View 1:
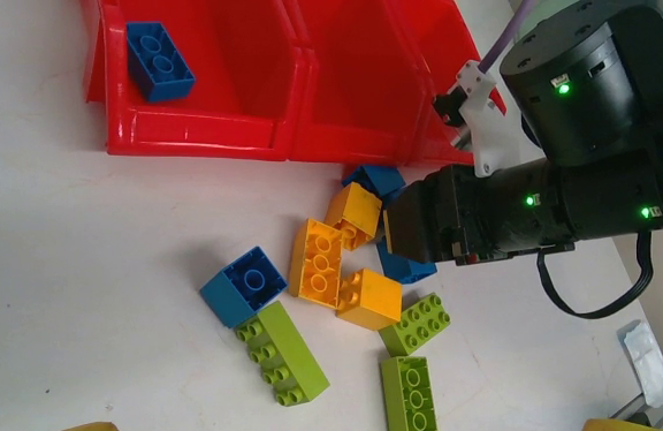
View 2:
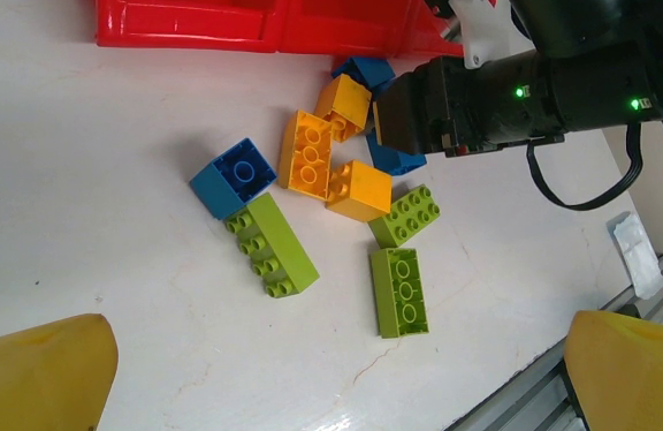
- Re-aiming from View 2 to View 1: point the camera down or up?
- up
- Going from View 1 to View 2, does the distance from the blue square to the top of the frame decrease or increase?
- decrease
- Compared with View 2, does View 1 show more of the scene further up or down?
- up
